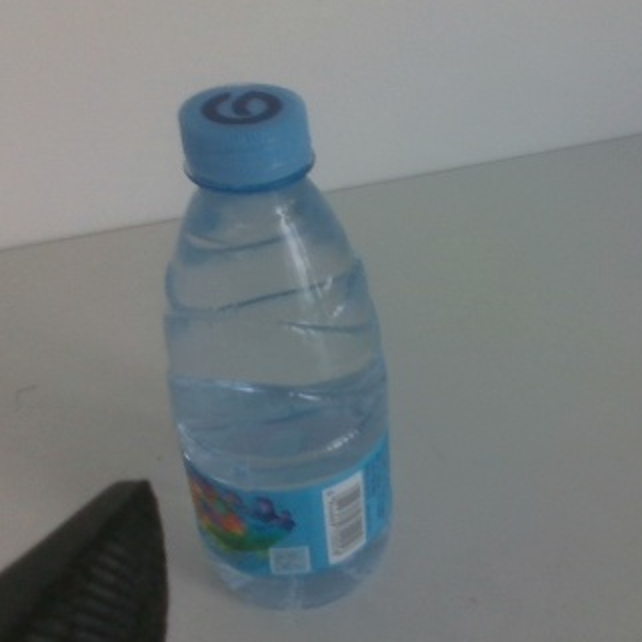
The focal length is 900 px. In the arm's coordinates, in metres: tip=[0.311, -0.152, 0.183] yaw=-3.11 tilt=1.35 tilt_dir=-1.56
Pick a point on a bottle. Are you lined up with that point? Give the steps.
Bottle: at (277, 361)
Going straight down, the gripper lands: below the picture
Error right in the picture ≈ -0.038 m
Error up in the picture ≈ 0.116 m
Picture right, in the arm's axes = (cos(yaw), sin(yaw)) = (cos(-3.11), sin(-3.11)) = (-1.000, -0.032)
Picture up, in the arm's axes = (-sin(yaw), cos(yaw)) = (0.032, -1.000)
Move = error right · picture right + error up · picture up = -0.038 · (-1.000, -0.032) + 0.116 · (0.032, -1.000) = (0.042, -0.115) m
Goal = tip + move = (0.311, -0.152) + (0.042, -0.115) = (0.353, -0.267) m
Length of the move = √(0.042² + (-0.115)²) = 0.122 m
Lined up (within 0.02 m)? 0.122 ≥ 0.02, so no
